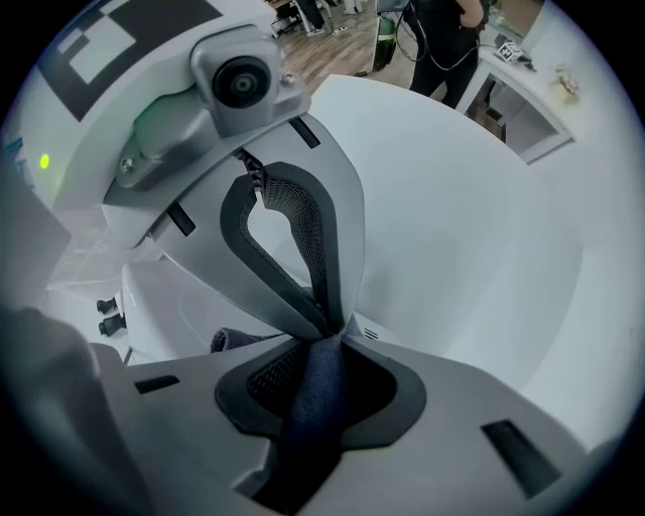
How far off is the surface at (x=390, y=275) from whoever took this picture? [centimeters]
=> About 28.7 cm
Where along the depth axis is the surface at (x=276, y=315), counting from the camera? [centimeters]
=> About 9.4 cm
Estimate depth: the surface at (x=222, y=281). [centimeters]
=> About 8.1 cm
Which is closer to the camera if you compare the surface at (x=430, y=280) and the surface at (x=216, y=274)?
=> The surface at (x=216, y=274)
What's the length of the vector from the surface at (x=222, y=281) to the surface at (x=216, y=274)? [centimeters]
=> About 0.6 cm
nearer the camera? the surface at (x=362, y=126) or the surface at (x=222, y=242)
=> The surface at (x=222, y=242)
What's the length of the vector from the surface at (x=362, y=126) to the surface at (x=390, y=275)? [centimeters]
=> About 33.9 cm
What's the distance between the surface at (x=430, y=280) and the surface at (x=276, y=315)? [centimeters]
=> About 30.6 cm
